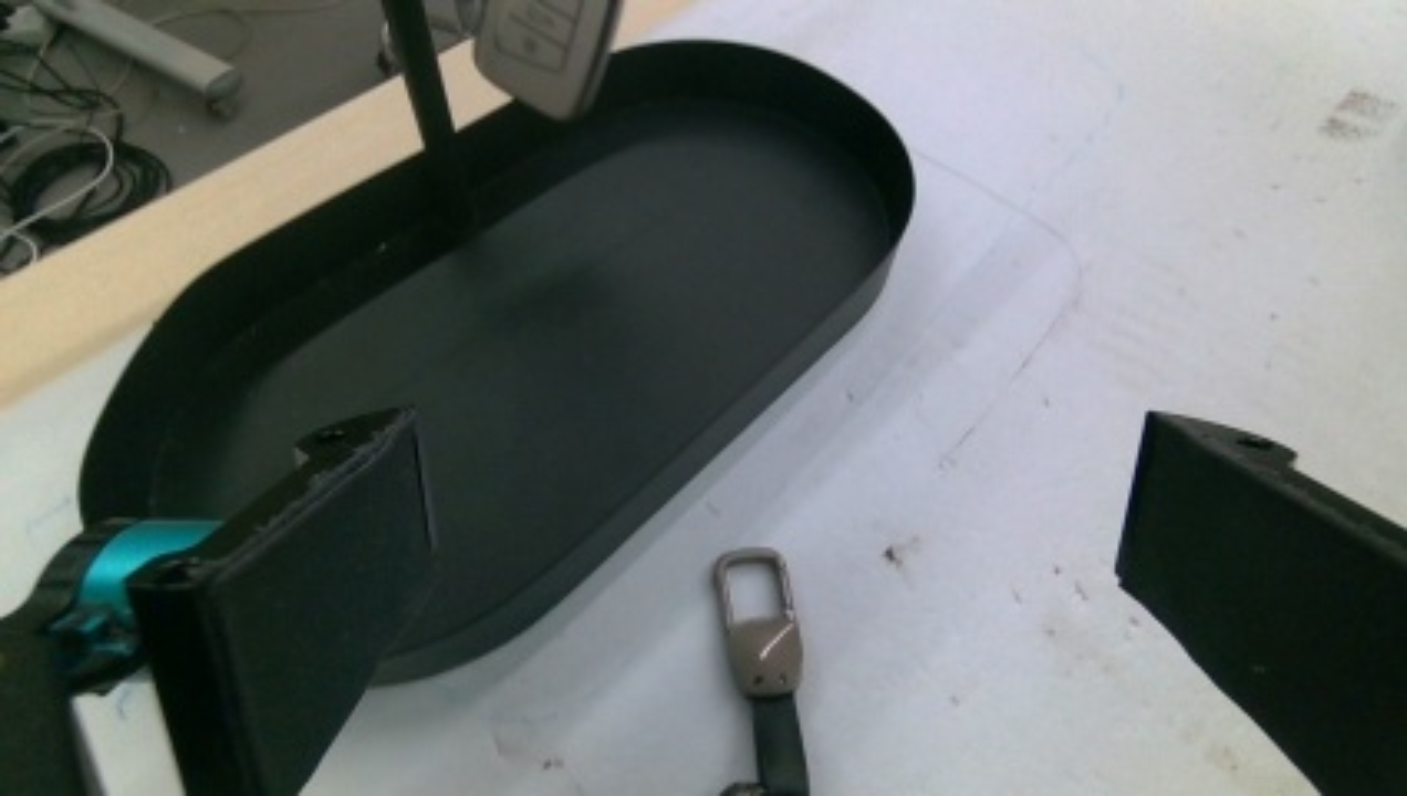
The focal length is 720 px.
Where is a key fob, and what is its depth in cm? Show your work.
Location: (545, 38)
Endpoints: (476, 59), (605, 59)
Apparent size = 605 − 476 = 129 px
Actual size ≈ 4.0 cm
Distance from the camera = focal length × actual size ÷ apparent size = 720 × 4.0 ÷ 129 = 22.3 cm
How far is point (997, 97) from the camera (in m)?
0.35
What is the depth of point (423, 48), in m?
0.22
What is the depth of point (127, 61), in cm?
130.7
